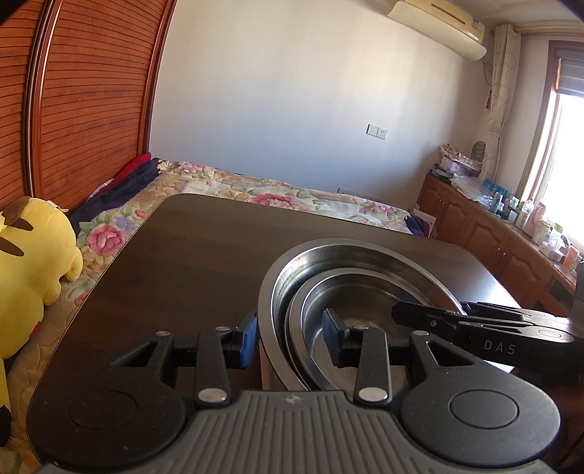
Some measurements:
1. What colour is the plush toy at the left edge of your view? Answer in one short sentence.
The plush toy is yellow.
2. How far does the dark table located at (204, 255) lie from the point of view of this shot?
0.33 meters
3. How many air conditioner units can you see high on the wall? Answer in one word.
One
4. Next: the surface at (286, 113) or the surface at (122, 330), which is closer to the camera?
The surface at (122, 330)
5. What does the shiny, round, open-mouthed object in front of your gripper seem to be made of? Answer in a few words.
Shiny metal, probably steel.
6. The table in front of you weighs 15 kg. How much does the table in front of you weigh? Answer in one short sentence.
The table weighs 15 kg.
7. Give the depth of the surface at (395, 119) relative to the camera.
1.97 meters
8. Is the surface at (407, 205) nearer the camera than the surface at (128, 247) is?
Nope
